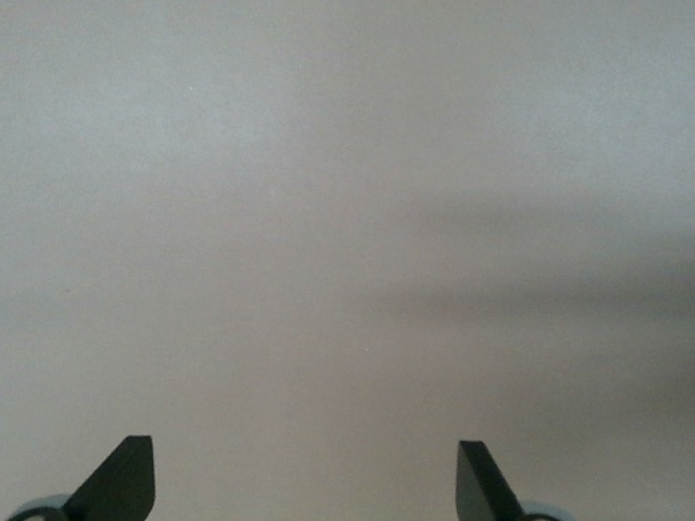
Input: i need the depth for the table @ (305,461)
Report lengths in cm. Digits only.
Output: 61.7
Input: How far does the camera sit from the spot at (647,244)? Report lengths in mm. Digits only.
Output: 580
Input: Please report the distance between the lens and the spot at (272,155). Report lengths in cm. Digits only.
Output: 55.5
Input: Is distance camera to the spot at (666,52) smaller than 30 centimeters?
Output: No
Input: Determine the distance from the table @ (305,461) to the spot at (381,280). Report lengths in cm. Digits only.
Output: 24.1
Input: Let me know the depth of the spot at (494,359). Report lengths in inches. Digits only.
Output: 23.6
